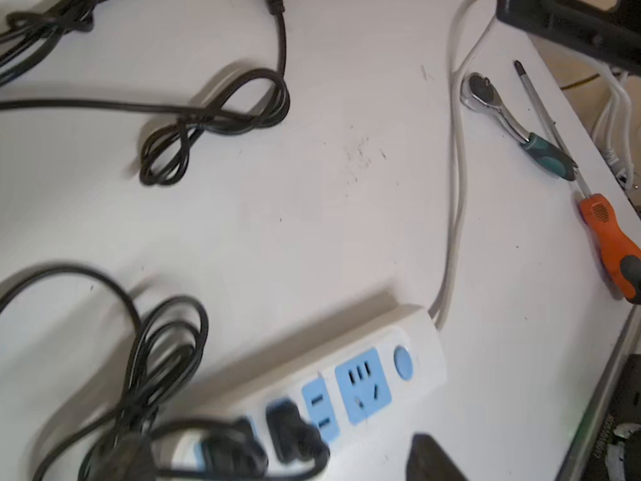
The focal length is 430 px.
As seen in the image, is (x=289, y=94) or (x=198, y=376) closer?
(x=198, y=376)

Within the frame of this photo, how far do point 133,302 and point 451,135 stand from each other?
29.4 centimetres

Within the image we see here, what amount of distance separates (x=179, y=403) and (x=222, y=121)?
0.530 ft

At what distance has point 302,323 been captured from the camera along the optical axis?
286 mm

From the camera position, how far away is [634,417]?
1.421 ft

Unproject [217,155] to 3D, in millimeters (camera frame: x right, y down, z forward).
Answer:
(-69, -53, 272)

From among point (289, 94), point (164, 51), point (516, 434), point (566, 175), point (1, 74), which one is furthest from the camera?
point (566, 175)

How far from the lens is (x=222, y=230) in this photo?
266 mm

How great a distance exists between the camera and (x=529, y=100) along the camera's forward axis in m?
0.450

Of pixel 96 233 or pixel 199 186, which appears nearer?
pixel 96 233

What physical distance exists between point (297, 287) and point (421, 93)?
202 mm

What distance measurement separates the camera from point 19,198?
21.1cm

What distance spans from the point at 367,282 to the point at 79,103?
0.219 m

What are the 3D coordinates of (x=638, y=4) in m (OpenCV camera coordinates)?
(0.112, -0.079, 0.159)

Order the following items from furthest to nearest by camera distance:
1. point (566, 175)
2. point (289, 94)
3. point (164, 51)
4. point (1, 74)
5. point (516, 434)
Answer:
point (566, 175) → point (516, 434) → point (289, 94) → point (164, 51) → point (1, 74)

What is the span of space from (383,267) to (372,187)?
58 mm

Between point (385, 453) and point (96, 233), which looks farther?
point (385, 453)

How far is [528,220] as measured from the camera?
16.52 inches

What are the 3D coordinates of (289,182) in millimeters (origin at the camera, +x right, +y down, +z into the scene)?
(-24, -38, 297)

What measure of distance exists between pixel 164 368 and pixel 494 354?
0.269 meters

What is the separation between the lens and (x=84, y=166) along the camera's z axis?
22.9 centimetres

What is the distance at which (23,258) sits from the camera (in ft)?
0.683

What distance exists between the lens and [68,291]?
0.217m
